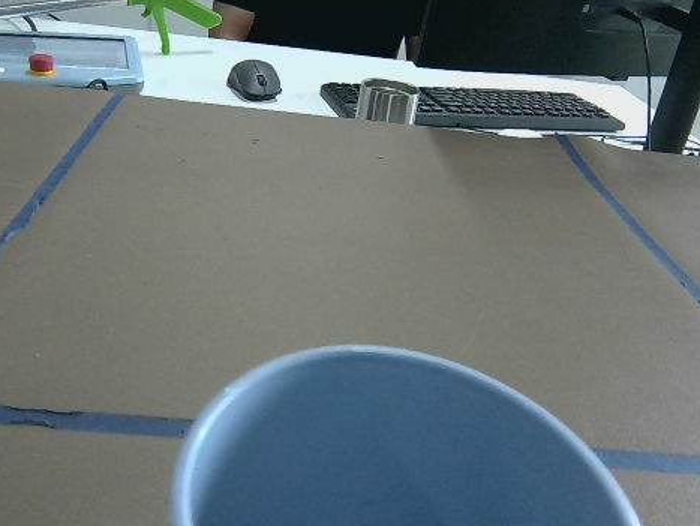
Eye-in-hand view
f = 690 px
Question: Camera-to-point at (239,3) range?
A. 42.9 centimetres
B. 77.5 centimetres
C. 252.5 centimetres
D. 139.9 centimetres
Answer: D. 139.9 centimetres

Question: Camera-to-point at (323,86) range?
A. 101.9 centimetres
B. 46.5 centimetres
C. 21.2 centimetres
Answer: A. 101.9 centimetres

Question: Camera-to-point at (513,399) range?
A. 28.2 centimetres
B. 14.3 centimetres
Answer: B. 14.3 centimetres

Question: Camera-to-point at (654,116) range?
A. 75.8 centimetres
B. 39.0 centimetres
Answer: A. 75.8 centimetres

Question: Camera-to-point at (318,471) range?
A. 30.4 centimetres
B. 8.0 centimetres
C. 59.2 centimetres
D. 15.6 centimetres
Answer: D. 15.6 centimetres

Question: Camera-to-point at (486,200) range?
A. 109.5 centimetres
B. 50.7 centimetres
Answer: B. 50.7 centimetres

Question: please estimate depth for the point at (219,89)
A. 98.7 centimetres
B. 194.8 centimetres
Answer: A. 98.7 centimetres

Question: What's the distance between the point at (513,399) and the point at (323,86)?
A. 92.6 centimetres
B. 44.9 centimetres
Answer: A. 92.6 centimetres

